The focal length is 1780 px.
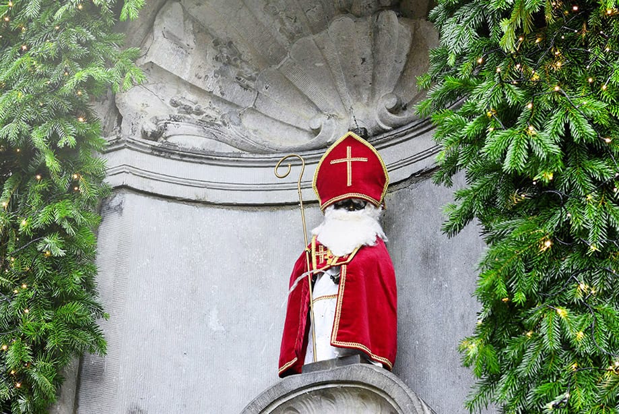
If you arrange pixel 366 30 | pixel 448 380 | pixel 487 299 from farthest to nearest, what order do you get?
pixel 366 30 → pixel 448 380 → pixel 487 299

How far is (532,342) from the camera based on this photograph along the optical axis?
567 cm

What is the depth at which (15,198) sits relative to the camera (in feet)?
28.0

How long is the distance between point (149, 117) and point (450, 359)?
2.70 metres

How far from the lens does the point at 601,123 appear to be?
19.9 feet

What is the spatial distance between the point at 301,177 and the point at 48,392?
235 centimetres

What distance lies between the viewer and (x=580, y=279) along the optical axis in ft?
18.9

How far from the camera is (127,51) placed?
9.31 metres

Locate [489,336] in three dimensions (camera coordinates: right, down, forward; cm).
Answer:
(60, 43, 598)

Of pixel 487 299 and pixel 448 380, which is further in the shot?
pixel 448 380

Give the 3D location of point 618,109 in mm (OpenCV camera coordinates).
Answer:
(1063, -335, 6121)

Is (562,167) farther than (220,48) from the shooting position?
No

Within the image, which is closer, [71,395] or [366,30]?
[71,395]

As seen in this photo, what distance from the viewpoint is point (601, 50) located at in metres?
6.42

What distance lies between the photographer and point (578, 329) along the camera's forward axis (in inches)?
217

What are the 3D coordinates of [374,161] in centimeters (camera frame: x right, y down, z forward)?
(32, -23, 884)

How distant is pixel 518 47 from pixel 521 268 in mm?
1204

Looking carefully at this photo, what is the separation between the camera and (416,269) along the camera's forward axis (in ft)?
29.7

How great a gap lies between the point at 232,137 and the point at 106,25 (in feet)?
3.94

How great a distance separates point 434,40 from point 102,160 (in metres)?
2.03

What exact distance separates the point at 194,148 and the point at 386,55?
3.97 feet

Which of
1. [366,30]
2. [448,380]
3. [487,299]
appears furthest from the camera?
[366,30]

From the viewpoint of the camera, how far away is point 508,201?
632 centimetres
